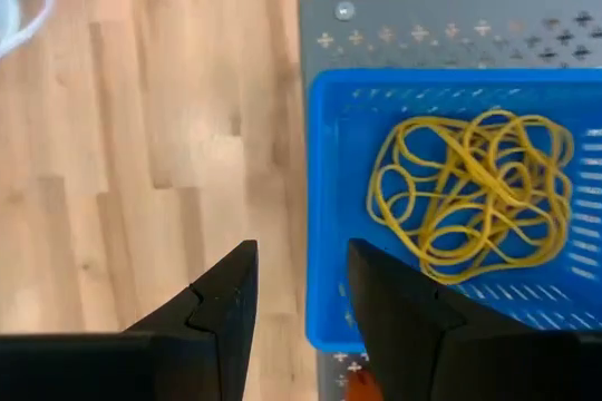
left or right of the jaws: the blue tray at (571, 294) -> right
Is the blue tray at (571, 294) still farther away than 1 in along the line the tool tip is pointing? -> Yep
